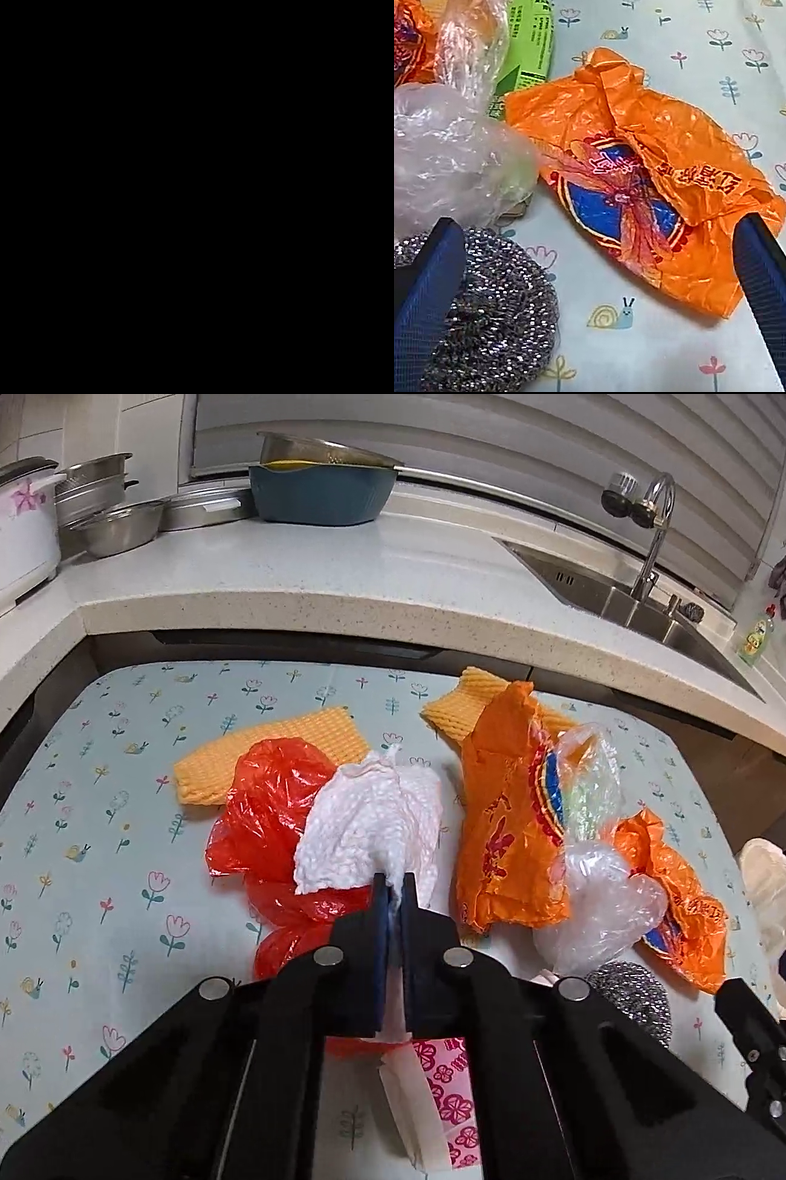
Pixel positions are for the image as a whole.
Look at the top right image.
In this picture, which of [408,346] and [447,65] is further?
[447,65]

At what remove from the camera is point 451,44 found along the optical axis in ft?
0.722

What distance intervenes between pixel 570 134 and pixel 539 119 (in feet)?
0.059

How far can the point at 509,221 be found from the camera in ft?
0.732

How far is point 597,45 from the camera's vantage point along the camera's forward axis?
296mm

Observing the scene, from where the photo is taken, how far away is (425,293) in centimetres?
9.6

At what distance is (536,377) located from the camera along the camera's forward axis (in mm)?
181

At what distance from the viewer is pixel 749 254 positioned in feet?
0.355

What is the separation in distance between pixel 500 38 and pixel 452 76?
3.1cm

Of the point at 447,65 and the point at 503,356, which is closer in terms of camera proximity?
the point at 503,356

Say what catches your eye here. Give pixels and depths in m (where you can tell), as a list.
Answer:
- clear plastic bag (442, 151)
- orange plastic bag (640, 173): 0.226 m
- steel scourer (486, 330): 0.157 m
- flowered table mat (745, 70): 0.276 m
- green packet (532, 40): 0.273 m

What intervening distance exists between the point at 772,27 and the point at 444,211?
0.851ft

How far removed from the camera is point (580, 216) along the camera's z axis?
206mm

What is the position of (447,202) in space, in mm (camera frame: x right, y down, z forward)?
(-57, 4, 180)

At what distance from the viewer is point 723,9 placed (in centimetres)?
31.5

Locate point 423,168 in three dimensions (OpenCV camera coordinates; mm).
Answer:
(-66, -9, 175)

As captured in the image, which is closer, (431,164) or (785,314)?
(785,314)

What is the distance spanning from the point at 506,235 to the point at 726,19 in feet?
0.725
